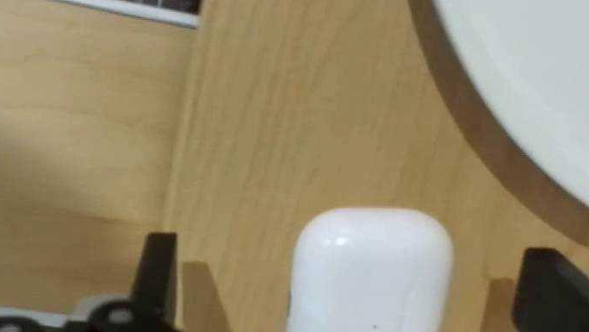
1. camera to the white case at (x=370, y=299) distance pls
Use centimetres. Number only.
17.2
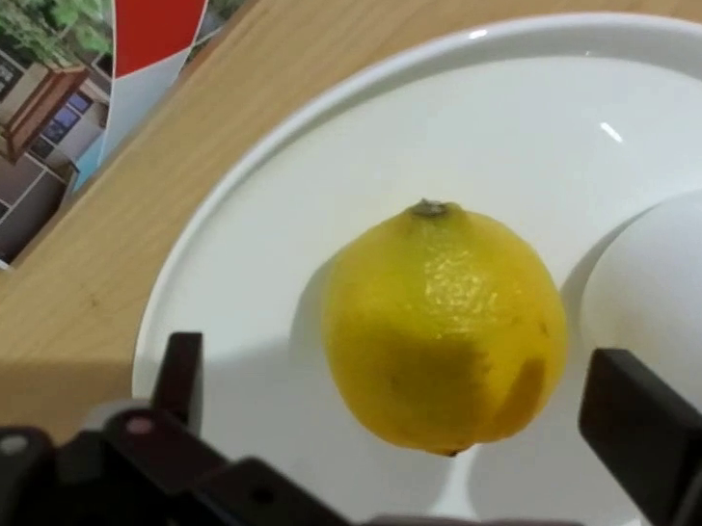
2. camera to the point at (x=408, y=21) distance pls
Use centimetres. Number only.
21.2
